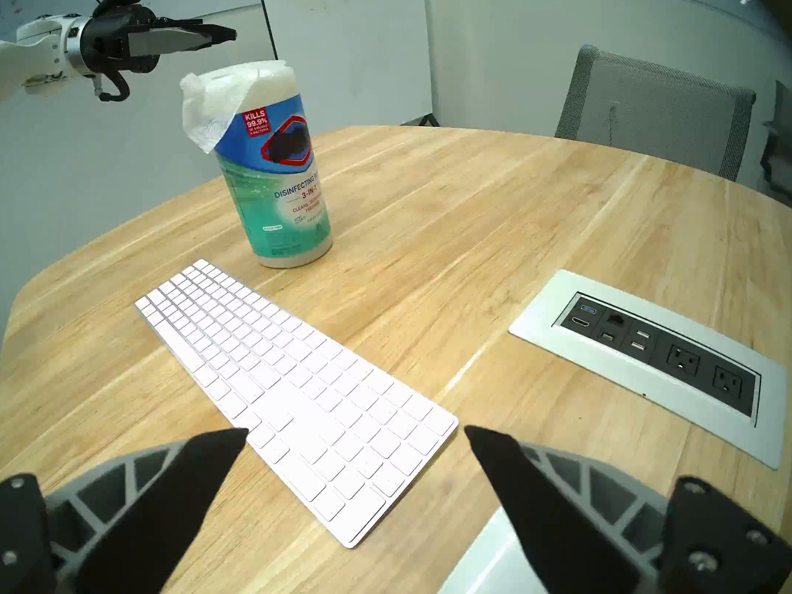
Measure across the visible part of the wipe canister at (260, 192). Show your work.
Real span ≈ 21.8 cm
Opposite edges: (232, 66), (277, 267)
Span in pixels = √((277 − 232)² + (267 − 66)²) = 206 px
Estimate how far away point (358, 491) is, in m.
0.230
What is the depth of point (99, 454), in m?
0.288
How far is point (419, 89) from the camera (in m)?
2.310
